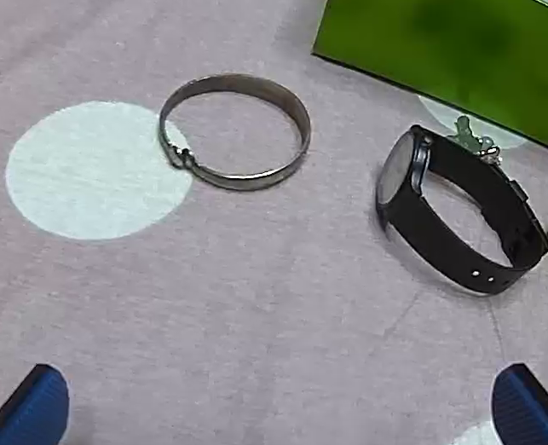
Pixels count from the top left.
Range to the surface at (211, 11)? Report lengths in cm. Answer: 26.5 cm
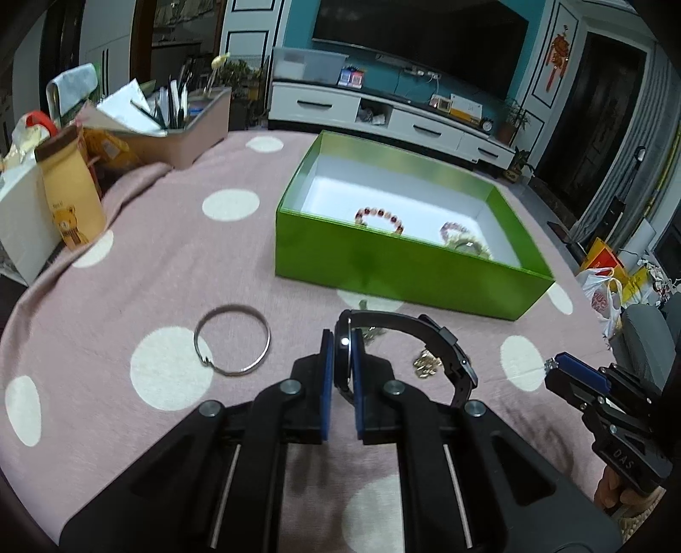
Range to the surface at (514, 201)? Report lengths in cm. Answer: 53.3 cm
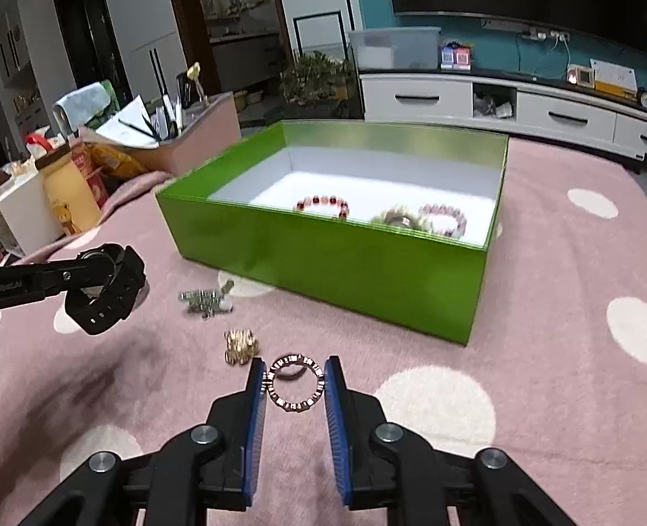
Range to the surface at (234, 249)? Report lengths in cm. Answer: 27.1 cm
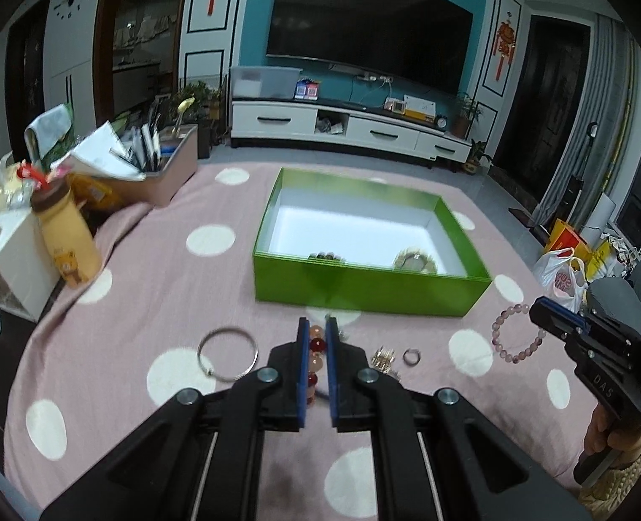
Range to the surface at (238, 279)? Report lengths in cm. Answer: 30.7 cm
